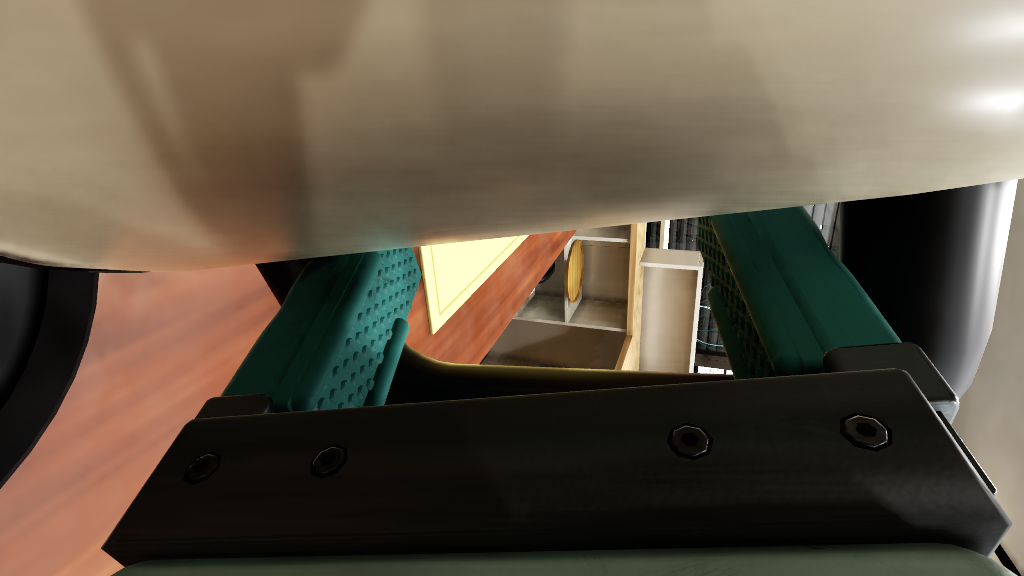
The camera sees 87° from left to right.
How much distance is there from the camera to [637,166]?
6.1cm

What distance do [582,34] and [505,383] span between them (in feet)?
0.349

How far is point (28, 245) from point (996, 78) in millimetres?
135

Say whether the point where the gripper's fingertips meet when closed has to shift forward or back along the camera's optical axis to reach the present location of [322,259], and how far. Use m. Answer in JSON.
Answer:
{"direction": "back", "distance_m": 0.024}

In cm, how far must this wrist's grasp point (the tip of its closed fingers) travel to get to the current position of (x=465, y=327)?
37.0

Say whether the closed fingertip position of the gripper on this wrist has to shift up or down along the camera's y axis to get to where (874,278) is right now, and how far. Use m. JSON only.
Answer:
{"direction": "down", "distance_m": 0.018}

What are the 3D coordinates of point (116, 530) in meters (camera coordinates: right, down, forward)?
(-0.047, 0.029, 0.064)

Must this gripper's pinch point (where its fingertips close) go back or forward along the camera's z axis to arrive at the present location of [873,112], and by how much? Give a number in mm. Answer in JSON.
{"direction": "back", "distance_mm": 102}

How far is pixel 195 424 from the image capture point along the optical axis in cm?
7.7

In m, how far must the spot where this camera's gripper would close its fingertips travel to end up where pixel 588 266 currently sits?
2.483

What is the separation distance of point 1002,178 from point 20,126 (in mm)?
119

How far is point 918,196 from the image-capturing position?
8.4 cm

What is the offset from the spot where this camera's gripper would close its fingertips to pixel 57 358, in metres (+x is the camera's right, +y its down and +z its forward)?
(-0.153, 0.042, 0.018)

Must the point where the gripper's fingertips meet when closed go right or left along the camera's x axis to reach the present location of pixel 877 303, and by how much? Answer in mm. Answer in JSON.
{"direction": "right", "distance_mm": 55}

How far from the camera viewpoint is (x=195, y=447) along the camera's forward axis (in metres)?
0.073

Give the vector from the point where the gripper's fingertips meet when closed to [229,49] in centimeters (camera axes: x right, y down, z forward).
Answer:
(-3.7, -0.4, -10.0)

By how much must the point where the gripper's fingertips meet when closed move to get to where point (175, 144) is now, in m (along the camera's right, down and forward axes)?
(-0.050, 0.002, -0.088)

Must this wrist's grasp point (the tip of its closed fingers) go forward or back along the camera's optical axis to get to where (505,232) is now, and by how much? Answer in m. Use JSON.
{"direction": "back", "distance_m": 0.065}

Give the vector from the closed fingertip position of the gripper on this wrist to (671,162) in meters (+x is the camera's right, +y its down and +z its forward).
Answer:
(0.008, 0.005, -0.092)

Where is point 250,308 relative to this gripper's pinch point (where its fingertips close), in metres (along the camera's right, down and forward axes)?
(-0.139, 0.029, 0.115)
